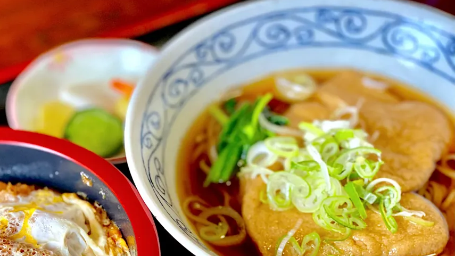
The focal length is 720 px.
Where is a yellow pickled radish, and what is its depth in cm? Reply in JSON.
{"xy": [54, 118], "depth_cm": 43.9}
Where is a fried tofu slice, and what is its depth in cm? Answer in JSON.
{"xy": [354, 244], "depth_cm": 33.2}
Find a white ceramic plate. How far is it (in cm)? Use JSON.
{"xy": [74, 76], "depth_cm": 45.4}
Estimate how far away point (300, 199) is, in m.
0.344
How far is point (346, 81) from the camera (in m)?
0.406
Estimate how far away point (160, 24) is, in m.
0.460
